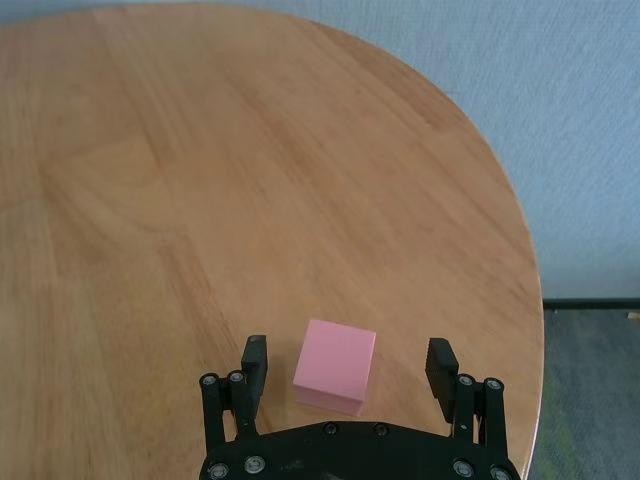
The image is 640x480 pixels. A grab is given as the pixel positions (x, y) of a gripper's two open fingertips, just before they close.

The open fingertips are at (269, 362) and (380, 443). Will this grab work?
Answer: Yes

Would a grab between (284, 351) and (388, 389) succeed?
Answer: Yes

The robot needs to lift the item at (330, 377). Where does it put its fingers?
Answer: [[280, 361], [390, 387]]

